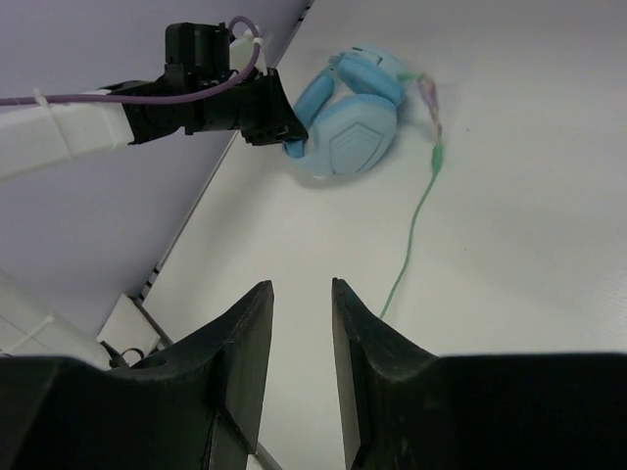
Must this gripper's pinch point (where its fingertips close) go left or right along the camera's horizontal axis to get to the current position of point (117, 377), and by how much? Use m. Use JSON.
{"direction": "left", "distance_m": 0.016}

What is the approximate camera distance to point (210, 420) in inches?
2.54

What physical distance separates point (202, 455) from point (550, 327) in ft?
1.172

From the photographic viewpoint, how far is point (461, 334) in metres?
0.380

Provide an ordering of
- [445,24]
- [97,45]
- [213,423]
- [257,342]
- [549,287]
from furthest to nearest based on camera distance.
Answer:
[97,45]
[445,24]
[549,287]
[257,342]
[213,423]

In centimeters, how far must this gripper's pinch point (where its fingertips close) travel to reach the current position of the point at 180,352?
7.3

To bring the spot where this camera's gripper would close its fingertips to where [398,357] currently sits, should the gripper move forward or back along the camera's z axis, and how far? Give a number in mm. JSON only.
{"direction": "back", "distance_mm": 74}

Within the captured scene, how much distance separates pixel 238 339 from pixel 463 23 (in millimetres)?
585

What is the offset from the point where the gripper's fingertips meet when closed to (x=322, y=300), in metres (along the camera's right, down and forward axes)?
(0.015, 0.060, 0.344)

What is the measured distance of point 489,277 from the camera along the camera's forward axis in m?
0.386

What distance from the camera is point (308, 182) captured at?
23.23 inches

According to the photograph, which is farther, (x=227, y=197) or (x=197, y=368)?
(x=227, y=197)

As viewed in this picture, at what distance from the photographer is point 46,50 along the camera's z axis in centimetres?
57.5

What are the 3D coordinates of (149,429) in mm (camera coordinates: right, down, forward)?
(-21, 25, 49)

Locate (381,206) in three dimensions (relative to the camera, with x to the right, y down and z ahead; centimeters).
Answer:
(8.4, -4.1, 49.5)

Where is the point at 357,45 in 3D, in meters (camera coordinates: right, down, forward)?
(0.070, -0.323, 0.645)

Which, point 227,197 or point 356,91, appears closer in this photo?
point 356,91

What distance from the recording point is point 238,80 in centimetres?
44.8

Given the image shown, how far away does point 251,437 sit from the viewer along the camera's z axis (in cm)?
10.2

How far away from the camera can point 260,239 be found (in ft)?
1.986

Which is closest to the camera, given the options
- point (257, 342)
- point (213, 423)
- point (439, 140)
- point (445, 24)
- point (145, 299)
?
point (213, 423)

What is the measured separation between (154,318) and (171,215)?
21.3 centimetres

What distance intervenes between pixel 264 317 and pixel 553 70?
463mm

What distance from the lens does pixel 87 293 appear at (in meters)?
0.736

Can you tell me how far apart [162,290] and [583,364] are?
2.459 feet

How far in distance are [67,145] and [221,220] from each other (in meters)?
0.329
